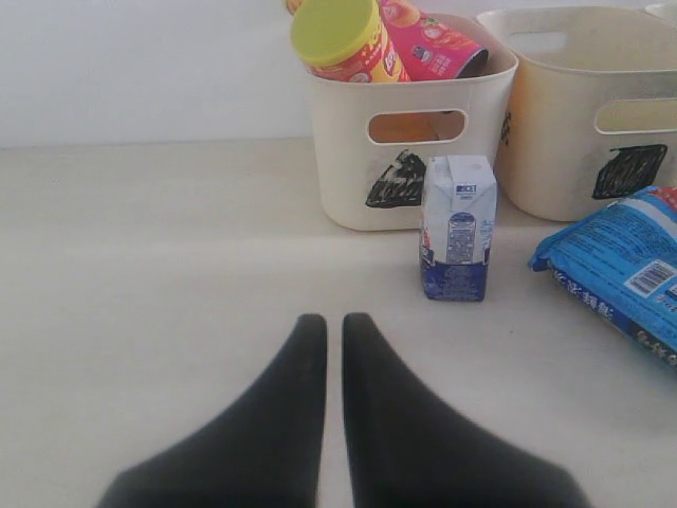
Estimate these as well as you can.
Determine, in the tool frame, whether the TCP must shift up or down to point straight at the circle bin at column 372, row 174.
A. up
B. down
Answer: B.
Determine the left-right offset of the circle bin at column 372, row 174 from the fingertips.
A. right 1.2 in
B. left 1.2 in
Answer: A.
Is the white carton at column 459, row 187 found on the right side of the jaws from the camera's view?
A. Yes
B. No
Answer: A.
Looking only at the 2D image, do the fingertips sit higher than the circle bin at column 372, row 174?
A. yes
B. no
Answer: B.
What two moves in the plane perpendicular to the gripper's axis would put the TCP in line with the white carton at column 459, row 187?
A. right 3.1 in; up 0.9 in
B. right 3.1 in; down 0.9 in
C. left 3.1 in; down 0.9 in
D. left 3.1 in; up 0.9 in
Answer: B.
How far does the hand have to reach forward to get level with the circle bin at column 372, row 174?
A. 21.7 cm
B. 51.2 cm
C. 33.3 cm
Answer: C.
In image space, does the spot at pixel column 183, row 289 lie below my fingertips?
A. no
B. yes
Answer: A.
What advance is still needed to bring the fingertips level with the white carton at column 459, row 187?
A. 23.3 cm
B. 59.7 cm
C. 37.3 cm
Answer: A.
